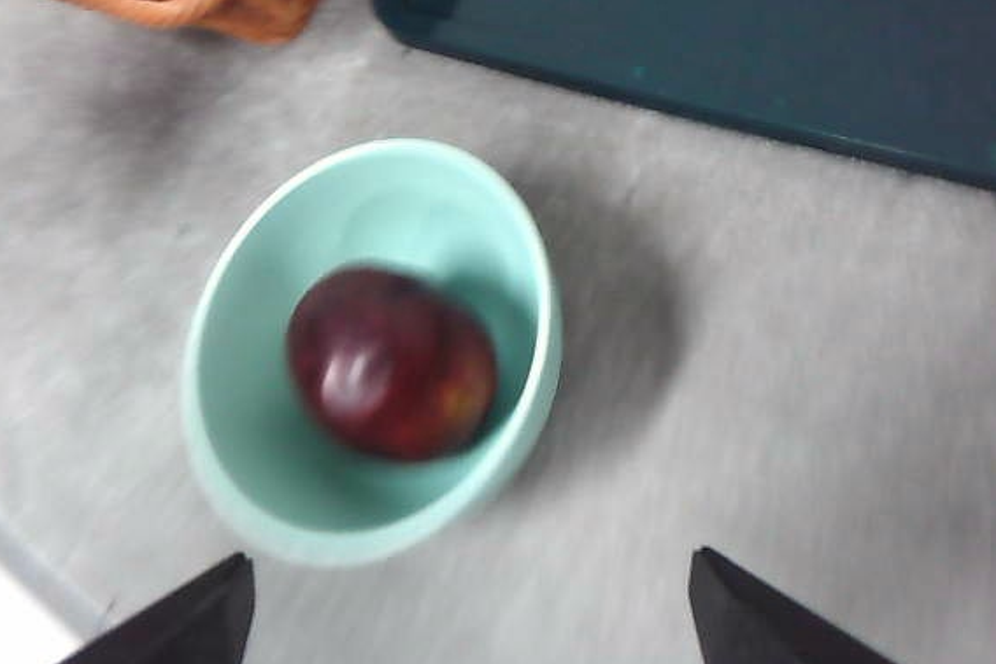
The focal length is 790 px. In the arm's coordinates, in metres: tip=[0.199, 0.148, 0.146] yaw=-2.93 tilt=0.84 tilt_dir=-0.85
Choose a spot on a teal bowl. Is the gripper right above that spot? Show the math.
Teal bowl: at (409, 205)
Spot straight below the gripper: (671, 617)
Gap right in the picture ≈ -0.068 m
Gap up in the picture ≈ 0.131 m
Picture right, in the arm's axes = (cos(yaw), sin(yaw)) = (cos(-2.93), sin(-2.93)) = (-0.978, -0.210)
Picture up, in the arm's axes = (-sin(yaw), cos(yaw)) = (0.210, -0.978)
Move = gap right * picture right + gap up * picture up = -0.068 * (-0.978, -0.210) + 0.131 * (0.210, -0.978) = (0.094, -0.114) m
Target = tip + move = (0.199, 0.148) + (0.094, -0.114) = (0.293, 0.034) m
Distance to move = sqrt(0.094^2 + (-0.114)^2) = 0.148 m
Lined up (within 0.02 m)? 0.148 >= 0.02, so no
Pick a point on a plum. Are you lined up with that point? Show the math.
Plum: at (393, 363)
Spot straight below the gripper: (671, 617)
Gap right in the picture ≈ -0.055 m
Gap up in the picture ≈ 0.064 m
Picture right, in the arm's axes = (cos(yaw), sin(yaw)) = (cos(-2.93), sin(-2.93)) = (-0.978, -0.210)
Picture up, in the arm's axes = (-sin(yaw), cos(yaw)) = (0.210, -0.978)
Move = gap right * picture right + gap up * picture up = -0.055 * (-0.978, -0.210) + 0.064 * (0.210, -0.978) = (0.067, -0.051) m
Target = tip + move = (0.199, 0.148) + (0.067, -0.051) = (0.266, 0.097) m
Distance to move = sqrt(0.067^2 + (-0.051)^2) = 0.084 m
Lined up (within 0.02 m)? 0.084 >= 0.02, so no
